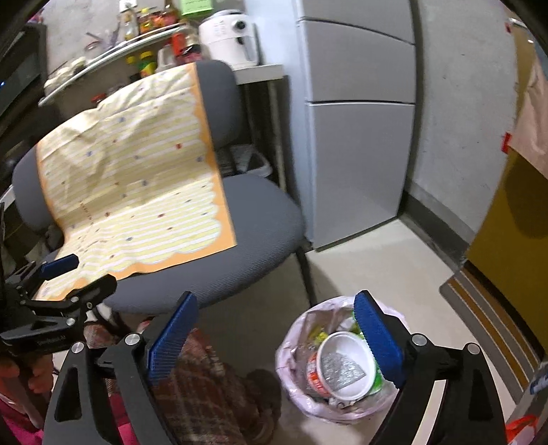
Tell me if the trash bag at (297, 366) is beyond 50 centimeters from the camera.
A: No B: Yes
A
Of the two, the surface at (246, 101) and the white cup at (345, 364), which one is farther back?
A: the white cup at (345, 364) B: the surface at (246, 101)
B
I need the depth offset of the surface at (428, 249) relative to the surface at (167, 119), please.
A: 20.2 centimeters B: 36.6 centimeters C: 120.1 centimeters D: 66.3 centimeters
B
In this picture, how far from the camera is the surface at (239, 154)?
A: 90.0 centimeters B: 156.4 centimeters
A
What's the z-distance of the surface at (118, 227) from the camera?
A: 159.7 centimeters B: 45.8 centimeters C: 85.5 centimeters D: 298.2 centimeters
B
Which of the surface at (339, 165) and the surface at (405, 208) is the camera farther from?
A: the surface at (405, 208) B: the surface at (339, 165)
A
